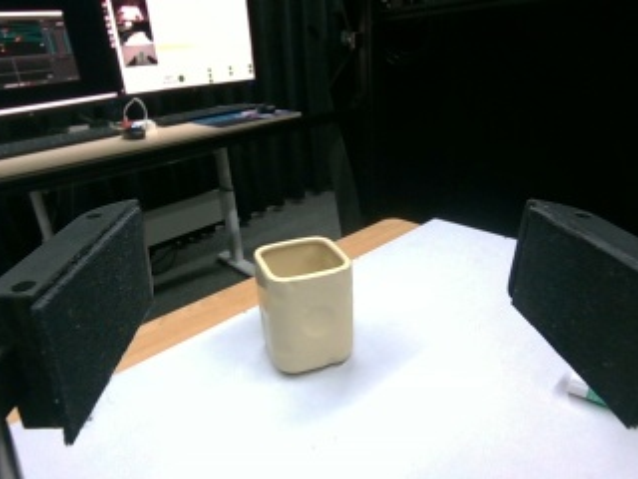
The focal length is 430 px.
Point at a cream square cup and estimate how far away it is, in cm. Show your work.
Pixel: (294, 332)
Opposite edges: (299, 240), (317, 368)
Size in the image = √((317 - 299)² + (368 - 240)²) = 129 px
Actual size ≈ 12.8 cm
Distance from the camera = focal length · actual size / size in the image = 430 · 12.8 / 129 = 42.7 cm
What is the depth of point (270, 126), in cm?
142.5
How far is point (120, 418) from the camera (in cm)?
38.9
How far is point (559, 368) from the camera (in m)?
0.400
